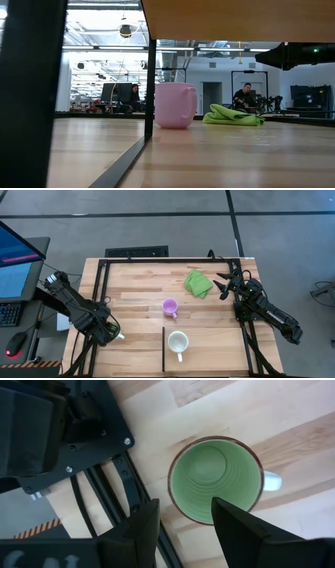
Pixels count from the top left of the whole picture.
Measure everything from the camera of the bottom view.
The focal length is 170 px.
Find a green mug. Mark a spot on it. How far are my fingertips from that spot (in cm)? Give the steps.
Where the fingertips would meet: at (184, 505), depth ~ 11.0 cm
Green mug: at (216, 480), depth ~ 25.6 cm
Ahead = object depth - fingertip depth = 25.6 - 11.0 = 14.6 cm
Right of the fingertips ~ 6.0 cm
Down from the fingertips ~ -1.2 cm
Distance = sqrt(ahead**2 + right**2 + down**2) = sqrt(14.6**2 + 6.0**2 + (-1.2)**2) = 15.8 cm
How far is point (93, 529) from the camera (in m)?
0.315
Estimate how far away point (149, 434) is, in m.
0.264
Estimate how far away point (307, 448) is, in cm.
24.3
